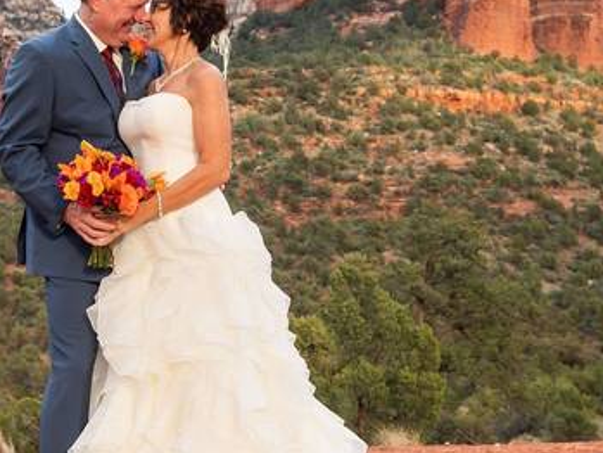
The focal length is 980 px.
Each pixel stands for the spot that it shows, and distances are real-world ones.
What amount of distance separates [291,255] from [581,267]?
8.74 metres

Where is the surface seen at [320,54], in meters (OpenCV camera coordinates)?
(0.84, -7.85, 44.42)

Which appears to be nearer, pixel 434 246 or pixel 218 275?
pixel 218 275

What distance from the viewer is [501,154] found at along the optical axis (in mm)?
36446

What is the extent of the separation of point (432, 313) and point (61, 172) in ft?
62.6

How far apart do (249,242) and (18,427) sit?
26.7 ft

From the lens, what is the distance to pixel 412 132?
3682cm

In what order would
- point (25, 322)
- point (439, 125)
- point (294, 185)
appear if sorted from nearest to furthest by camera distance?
point (25, 322) < point (294, 185) < point (439, 125)

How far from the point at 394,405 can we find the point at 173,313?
403 inches

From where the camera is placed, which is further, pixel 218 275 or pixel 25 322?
pixel 25 322

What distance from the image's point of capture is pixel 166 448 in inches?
147

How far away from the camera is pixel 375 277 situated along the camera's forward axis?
16608 mm

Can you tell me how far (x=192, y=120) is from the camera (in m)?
3.95

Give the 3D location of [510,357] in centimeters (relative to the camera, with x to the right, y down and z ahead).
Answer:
(427, 266, 2057)

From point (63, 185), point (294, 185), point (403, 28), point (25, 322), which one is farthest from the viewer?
point (403, 28)

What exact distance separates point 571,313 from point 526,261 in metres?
3.75

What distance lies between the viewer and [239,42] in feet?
172

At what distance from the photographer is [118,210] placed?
3.69 meters

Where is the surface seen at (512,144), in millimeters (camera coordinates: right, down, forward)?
(7873, -3115, 37176)

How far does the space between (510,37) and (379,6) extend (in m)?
7.32

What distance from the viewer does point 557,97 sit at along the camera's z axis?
1738 inches

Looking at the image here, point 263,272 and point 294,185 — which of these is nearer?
point 263,272

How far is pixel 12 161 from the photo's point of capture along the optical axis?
3.86 meters
